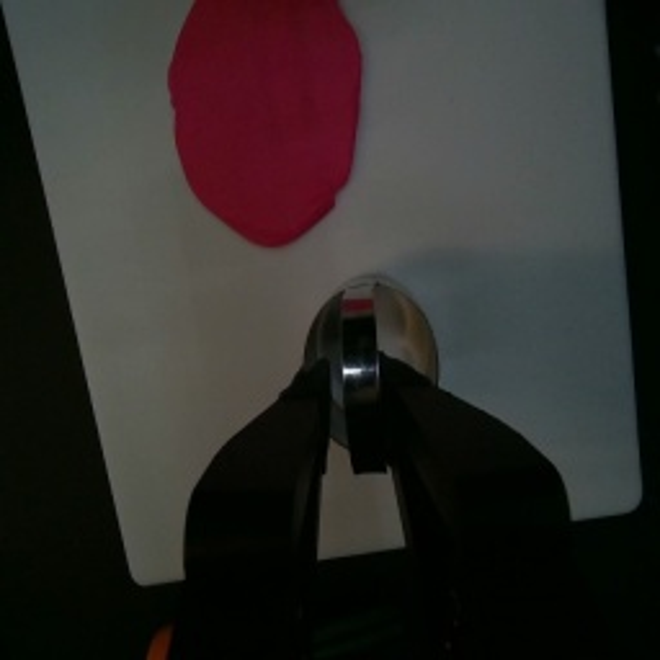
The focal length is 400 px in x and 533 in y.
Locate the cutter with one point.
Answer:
[375, 326]

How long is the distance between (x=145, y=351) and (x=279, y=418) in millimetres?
155

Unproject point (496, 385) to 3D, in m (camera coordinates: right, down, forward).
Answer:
(0.084, 0.021, 0.201)

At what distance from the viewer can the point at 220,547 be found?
0.07 meters

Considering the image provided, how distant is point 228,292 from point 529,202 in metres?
0.15

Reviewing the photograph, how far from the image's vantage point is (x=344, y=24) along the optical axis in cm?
18.9

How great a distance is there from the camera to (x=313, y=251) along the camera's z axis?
0.21 meters

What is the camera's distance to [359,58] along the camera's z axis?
0.624 feet

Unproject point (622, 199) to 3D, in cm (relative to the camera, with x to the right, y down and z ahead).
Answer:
(13.5, -4.5, 18.3)

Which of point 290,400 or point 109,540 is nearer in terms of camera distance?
point 290,400

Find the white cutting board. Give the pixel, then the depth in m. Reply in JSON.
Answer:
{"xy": [529, 155], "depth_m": 0.187}

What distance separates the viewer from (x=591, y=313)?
0.625 feet

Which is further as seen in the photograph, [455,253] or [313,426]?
[455,253]

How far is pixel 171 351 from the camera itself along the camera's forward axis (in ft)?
0.73

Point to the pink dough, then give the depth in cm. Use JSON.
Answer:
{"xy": [269, 117], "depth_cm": 19.8}

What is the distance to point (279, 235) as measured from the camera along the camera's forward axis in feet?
0.67

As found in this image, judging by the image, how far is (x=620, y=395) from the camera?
19.3cm

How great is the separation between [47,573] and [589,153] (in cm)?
35.1

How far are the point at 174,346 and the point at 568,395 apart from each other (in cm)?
20.6

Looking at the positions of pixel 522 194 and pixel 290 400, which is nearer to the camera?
pixel 290 400
